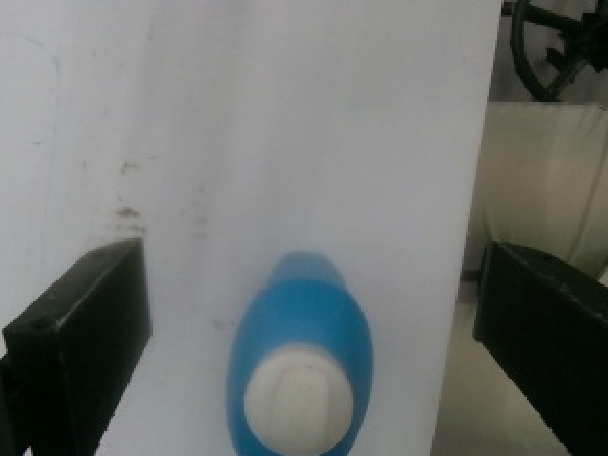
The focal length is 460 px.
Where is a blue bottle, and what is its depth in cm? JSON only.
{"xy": [301, 367], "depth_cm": 12.8}
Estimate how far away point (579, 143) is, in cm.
40.7
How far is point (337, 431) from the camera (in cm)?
13.4
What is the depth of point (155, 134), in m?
0.321
